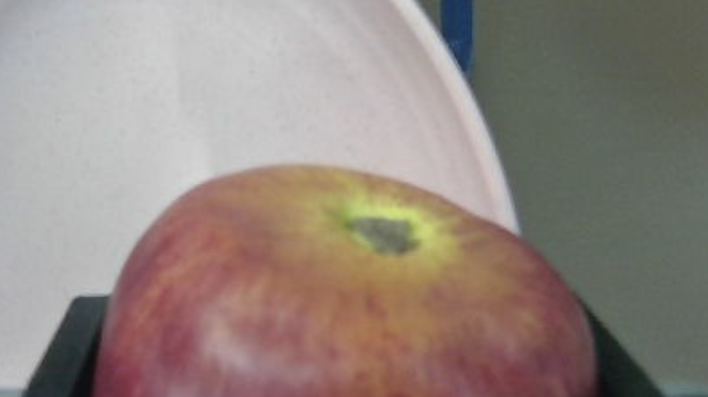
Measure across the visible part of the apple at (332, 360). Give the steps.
Real size: about 7.0 cm
Edges: (99, 360), (594, 360)
Apparent size = 594 - 99 = 495 px
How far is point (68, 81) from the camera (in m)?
0.240
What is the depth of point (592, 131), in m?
0.268
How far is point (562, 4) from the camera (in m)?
0.255
